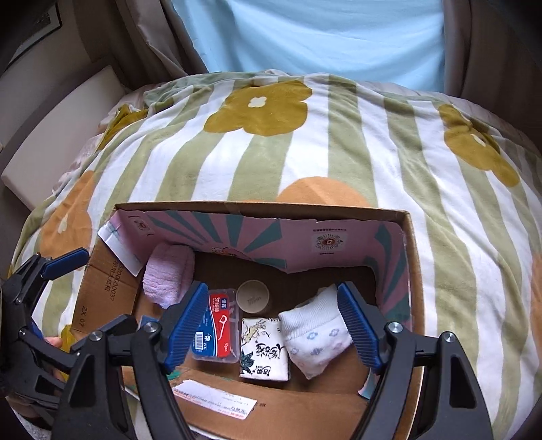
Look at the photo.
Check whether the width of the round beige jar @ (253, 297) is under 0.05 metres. yes
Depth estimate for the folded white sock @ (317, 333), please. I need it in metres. 0.153 metres
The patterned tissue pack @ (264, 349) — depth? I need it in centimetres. 17.2 centimetres
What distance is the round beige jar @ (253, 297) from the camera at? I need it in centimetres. 20.1 centimetres
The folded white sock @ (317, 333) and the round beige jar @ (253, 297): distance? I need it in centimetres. 7.6 centimetres
